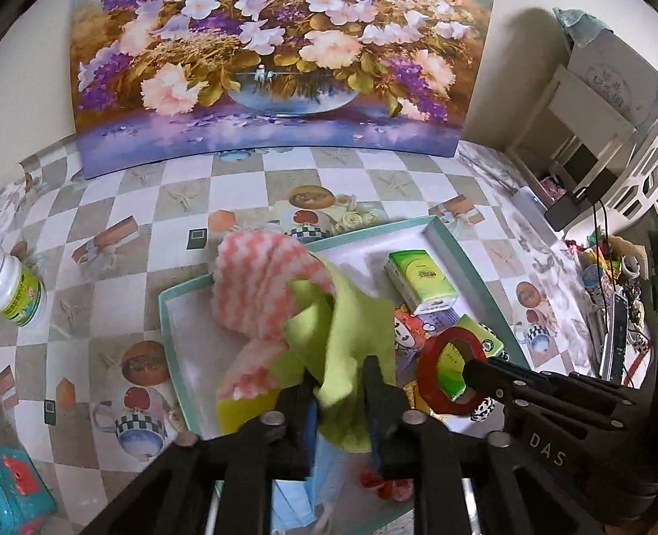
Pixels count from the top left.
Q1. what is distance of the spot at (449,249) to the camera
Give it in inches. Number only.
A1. 11.7

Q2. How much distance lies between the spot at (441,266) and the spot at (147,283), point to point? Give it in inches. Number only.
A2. 12.2

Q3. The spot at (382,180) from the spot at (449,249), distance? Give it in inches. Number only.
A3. 5.1

